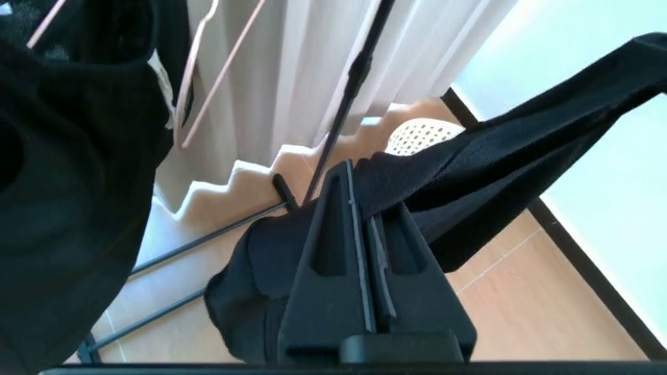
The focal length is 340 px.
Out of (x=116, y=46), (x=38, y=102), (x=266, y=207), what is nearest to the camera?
(x=38, y=102)

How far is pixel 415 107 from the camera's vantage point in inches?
65.39

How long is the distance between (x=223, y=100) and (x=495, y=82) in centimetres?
112.7

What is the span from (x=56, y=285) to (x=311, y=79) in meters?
0.823

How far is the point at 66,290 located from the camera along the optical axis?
37.8 centimetres

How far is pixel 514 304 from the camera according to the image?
4.419 ft

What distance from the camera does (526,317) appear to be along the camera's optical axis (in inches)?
52.57

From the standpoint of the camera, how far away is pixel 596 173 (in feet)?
4.060

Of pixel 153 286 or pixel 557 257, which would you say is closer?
pixel 153 286

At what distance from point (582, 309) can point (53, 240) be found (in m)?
1.751

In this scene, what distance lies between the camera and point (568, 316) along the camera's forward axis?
1.370m

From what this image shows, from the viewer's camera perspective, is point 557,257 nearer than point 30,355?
No

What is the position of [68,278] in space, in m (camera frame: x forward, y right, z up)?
(0.354, -0.273, -0.094)

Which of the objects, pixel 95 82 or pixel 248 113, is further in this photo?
pixel 248 113

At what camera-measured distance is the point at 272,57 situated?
0.815 m

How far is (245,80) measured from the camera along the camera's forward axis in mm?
892

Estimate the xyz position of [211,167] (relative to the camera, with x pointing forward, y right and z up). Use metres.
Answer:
(1.155, -0.400, 0.074)

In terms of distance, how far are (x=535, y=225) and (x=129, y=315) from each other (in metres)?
1.631

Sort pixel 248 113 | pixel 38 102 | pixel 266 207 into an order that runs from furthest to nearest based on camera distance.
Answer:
pixel 266 207
pixel 248 113
pixel 38 102

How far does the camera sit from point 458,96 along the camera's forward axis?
5.322 feet

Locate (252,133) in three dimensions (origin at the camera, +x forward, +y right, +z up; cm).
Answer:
(112.1, -25.1, 18.2)

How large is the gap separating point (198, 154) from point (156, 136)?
0.677 m

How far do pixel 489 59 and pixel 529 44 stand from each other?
0.179 metres
